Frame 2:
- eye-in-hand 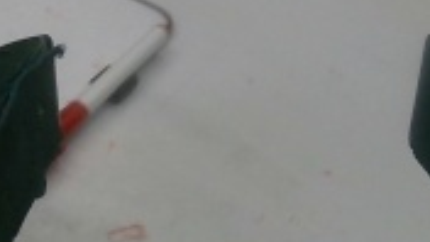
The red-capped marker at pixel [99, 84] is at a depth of 26.0cm.
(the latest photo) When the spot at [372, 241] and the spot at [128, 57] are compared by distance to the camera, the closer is the spot at [372, 241].
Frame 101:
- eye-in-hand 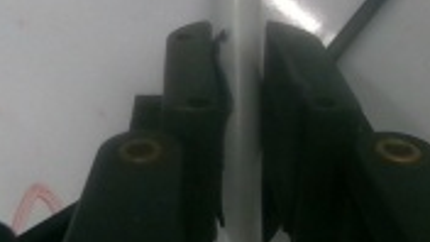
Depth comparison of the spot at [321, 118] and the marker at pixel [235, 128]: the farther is the marker at pixel [235, 128].
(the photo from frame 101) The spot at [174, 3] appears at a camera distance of 12.2cm.
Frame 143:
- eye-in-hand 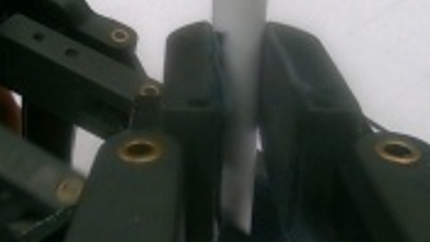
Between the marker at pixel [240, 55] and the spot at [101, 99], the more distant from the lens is the spot at [101, 99].
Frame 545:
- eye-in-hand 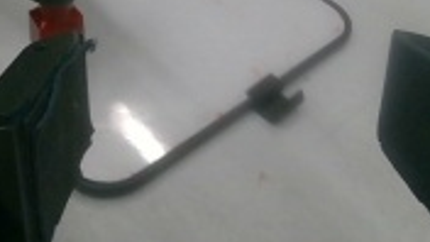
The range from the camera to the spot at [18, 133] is 7.0cm.
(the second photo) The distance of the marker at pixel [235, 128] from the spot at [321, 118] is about 2.4cm.
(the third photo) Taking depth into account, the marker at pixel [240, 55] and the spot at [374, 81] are 24.4cm apart.
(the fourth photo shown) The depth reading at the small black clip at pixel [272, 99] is 22.5cm.
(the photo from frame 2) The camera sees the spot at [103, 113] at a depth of 25.4cm.
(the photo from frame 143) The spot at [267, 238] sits 10.1cm from the camera.
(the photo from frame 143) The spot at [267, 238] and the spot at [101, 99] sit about 6.0cm from each other.
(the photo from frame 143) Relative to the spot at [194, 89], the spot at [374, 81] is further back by 24.3cm.
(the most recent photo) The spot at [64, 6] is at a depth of 16.0cm.
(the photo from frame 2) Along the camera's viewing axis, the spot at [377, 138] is 28.4cm out.
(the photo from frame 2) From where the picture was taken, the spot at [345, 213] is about 24.3cm away.
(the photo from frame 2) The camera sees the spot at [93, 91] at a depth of 25.6cm.
